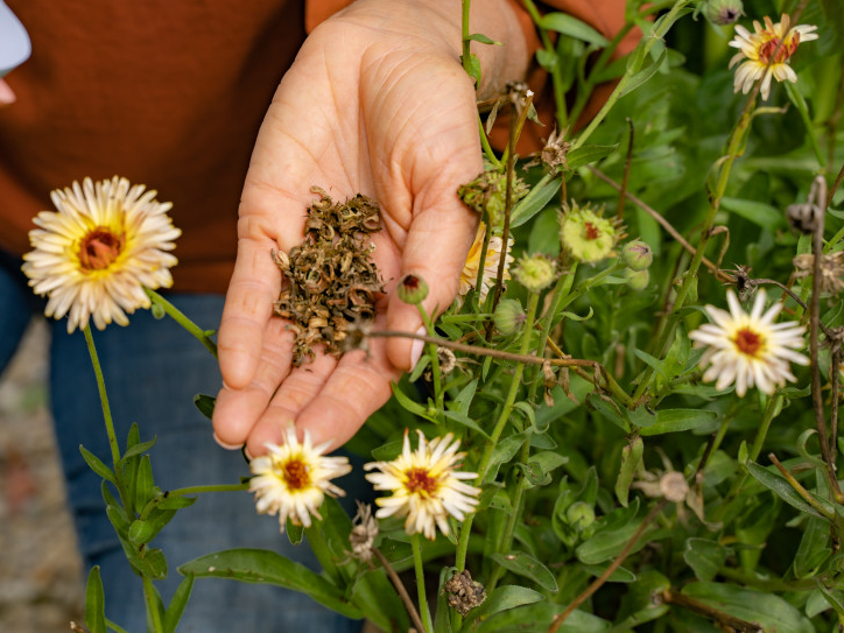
Give me the width of the pile of seeds @ column 329, row 275, please.
Approximately 0.040 metres.
If I'm looking through this camera, how far away is the pile of seeds @ column 329, row 275?
Approximately 0.505 metres.
